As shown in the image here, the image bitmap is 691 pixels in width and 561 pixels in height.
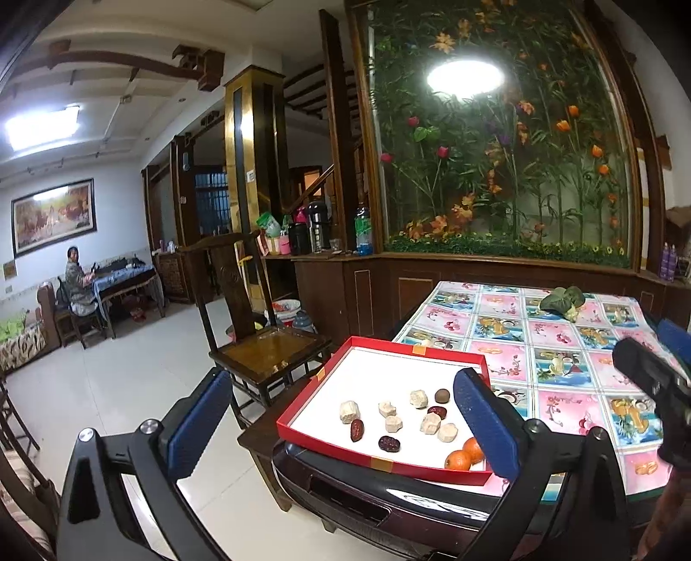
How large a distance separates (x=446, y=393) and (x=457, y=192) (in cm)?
138.5

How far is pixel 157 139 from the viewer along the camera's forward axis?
294.6cm

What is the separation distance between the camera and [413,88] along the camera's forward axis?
127.9 centimetres

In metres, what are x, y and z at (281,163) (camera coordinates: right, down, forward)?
(-0.551, -1.153, 2.156)

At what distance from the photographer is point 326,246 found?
6.589 ft

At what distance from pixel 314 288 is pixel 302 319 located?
9.24 inches

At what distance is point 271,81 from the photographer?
184.7cm

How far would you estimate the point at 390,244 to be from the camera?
171.4cm

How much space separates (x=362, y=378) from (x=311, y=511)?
0.229m

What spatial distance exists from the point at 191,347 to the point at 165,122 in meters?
3.210

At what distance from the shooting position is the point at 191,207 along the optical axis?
311.5 centimetres

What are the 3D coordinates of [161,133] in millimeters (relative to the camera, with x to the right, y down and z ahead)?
(-2781, -2444, 2835)

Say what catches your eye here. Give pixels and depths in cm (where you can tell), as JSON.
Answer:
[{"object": "planter wall", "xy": [496, 152], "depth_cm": 118.2}, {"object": "white floor", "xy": [180, 367], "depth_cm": 183.7}, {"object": "brown round fruit", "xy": [442, 395], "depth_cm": 34.2}, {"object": "green leafy vegetable", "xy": [561, 299], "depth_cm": 53.5}, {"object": "wooden chair", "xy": [267, 345], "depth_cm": 114.1}, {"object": "person", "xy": [77, 284]}]

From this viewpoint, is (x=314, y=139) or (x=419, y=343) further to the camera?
(x=314, y=139)

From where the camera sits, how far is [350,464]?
0.257 m

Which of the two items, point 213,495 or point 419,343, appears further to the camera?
point 213,495

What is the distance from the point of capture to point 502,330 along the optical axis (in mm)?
538

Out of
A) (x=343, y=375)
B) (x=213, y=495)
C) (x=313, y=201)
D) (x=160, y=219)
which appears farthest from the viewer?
(x=160, y=219)
